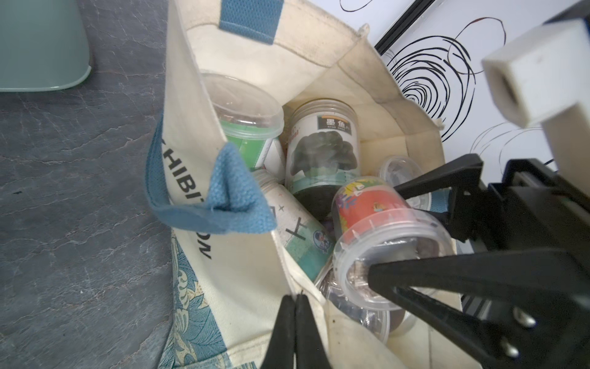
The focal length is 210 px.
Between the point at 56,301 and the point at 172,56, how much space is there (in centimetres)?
23.7

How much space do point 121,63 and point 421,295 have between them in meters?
0.406

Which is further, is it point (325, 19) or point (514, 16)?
point (514, 16)

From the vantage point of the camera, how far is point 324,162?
0.186 metres

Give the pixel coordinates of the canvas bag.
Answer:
[248, 281]

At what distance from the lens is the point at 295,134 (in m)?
0.211

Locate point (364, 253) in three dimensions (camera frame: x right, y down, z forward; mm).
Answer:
(43, 37, 124)

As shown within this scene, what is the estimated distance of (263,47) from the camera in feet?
0.489

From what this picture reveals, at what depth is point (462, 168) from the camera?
0.492ft

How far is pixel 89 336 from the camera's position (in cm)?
18.7

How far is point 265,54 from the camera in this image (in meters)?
0.153

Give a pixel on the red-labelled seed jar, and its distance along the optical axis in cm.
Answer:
[370, 217], 12.6 cm

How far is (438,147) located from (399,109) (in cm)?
5.5

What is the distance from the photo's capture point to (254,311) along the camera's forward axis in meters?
0.124

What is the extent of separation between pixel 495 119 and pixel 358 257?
64.2cm

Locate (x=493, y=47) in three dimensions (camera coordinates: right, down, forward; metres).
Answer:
(0.490, -0.320, 0.504)

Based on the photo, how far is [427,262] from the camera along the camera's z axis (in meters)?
0.106

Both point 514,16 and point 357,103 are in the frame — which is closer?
point 357,103

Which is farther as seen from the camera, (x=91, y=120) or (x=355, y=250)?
(x=91, y=120)
